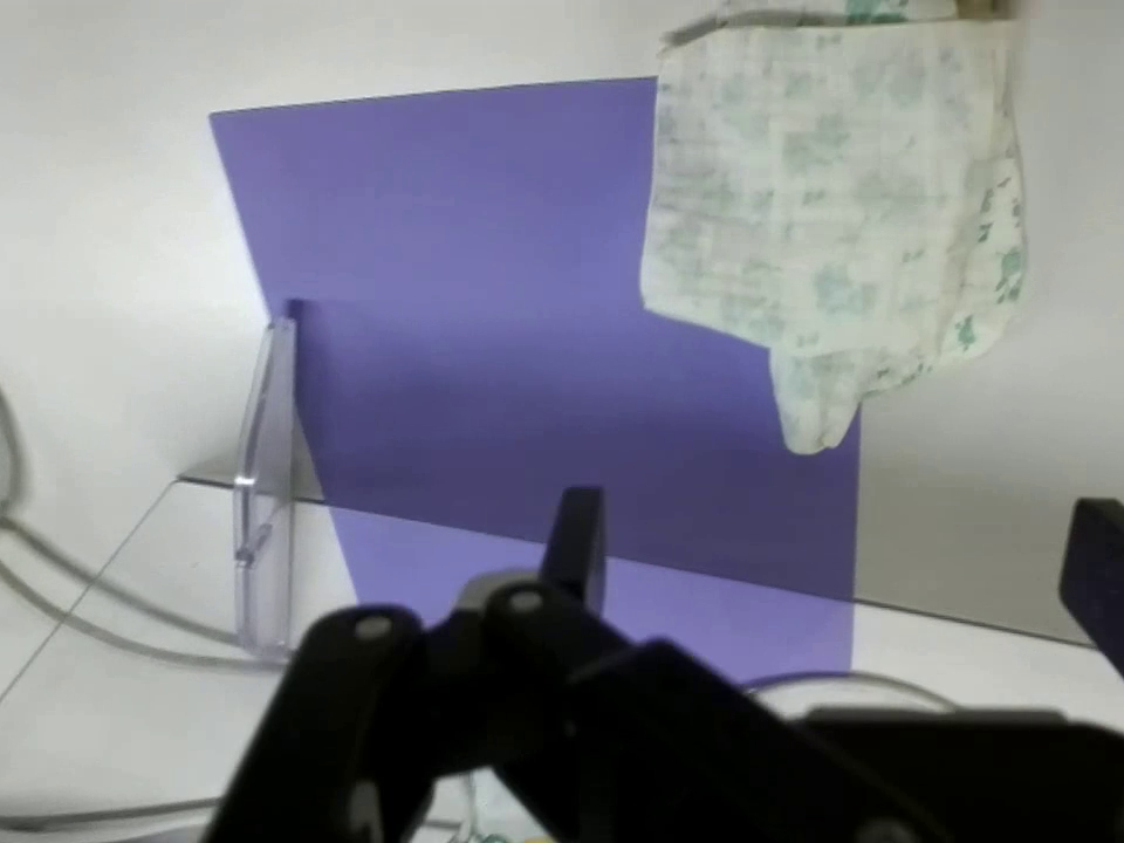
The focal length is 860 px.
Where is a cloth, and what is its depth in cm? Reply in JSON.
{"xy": [833, 241], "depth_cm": 32.6}
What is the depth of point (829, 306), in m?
0.33
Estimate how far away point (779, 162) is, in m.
0.32
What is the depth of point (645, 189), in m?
0.35
